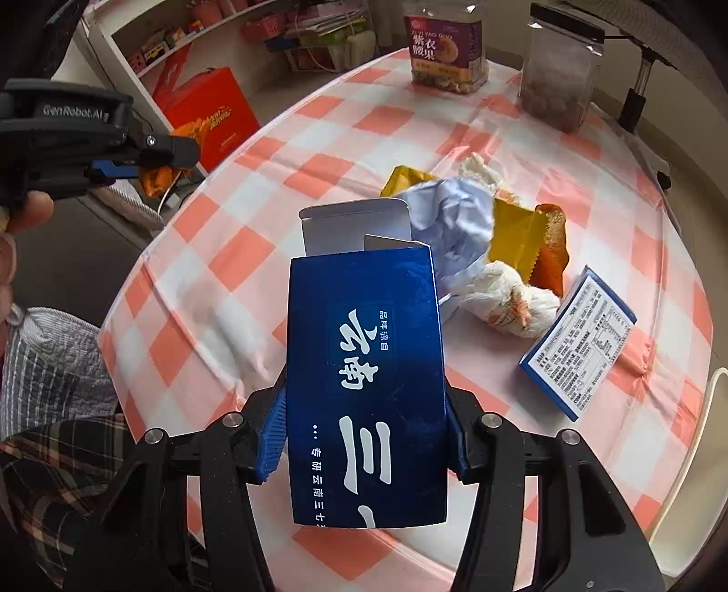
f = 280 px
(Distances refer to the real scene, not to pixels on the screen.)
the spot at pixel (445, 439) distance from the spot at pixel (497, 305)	96mm
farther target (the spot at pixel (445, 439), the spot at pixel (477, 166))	the spot at pixel (477, 166)
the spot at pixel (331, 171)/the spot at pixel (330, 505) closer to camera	the spot at pixel (330, 505)
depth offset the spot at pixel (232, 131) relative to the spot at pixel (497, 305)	606mm
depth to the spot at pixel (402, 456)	79mm
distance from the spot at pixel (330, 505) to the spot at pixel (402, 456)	30mm
